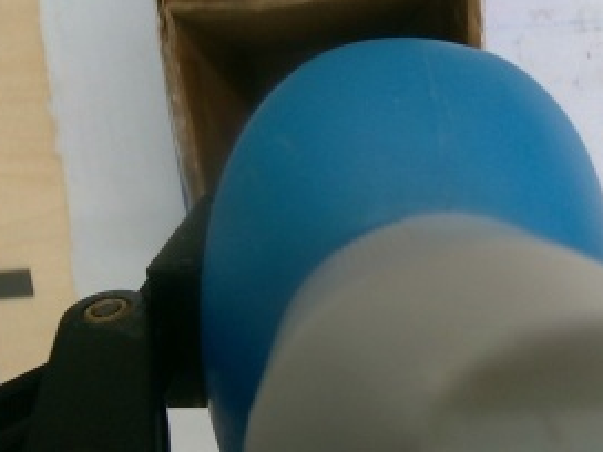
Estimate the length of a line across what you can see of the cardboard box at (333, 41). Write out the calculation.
Real span ≈ 10.0 cm
Edges: (164, 62), (479, 23)
Apparent span = √((479 − 164)² + (62 − 23)²) = 317 px
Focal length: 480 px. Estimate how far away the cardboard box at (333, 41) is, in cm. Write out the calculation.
Depth = focal length × real span / apparent span = 480 × 10.0 / 317 = 15.1 cm
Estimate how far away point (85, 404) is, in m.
0.064
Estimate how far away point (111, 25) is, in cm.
32.4
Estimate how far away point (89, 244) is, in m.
0.346
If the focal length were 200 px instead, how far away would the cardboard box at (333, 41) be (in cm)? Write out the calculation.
Depth = focal length × real span / apparent span = 200 × 10.0 / 317 = 6.3 cm
